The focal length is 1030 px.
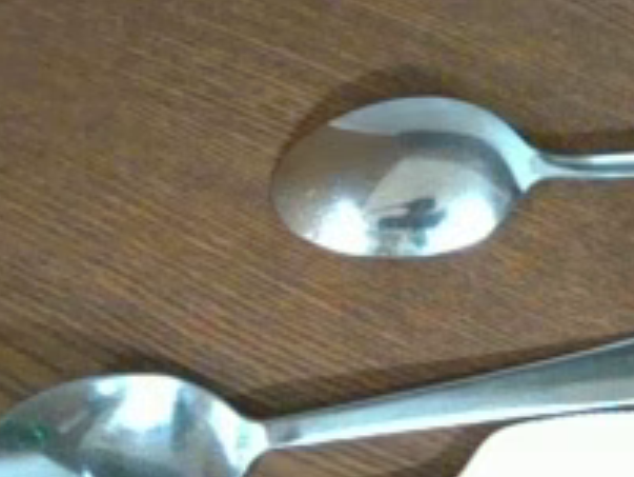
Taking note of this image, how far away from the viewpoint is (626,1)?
0.292 m

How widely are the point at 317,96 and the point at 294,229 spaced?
3.7 centimetres

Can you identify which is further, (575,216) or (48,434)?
(575,216)

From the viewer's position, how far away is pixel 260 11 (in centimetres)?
28.3

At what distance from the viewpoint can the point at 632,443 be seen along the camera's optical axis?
258mm

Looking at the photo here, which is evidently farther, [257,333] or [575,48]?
[575,48]

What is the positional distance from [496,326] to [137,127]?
0.350ft

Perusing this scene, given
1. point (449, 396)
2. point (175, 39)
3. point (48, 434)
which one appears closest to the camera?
point (48, 434)

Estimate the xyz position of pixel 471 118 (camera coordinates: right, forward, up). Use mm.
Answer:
(41, 276, 31)

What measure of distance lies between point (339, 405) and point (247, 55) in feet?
0.315

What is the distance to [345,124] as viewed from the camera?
0.902 feet

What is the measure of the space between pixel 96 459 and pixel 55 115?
91 mm

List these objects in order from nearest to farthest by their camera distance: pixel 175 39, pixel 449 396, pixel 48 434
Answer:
pixel 48 434 → pixel 449 396 → pixel 175 39

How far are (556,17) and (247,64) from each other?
0.283 ft

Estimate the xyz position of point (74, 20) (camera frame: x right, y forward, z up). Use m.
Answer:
(-0.063, 0.279, 0.056)

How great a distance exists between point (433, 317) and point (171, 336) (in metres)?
0.067

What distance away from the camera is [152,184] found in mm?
269

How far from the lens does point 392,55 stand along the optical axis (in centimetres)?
28.3

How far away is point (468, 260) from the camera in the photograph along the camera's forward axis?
27.0 cm

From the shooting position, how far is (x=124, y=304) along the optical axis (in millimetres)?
260

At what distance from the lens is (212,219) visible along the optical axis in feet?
0.878

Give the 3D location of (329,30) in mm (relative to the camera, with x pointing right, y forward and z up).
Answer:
(4, 283, 55)
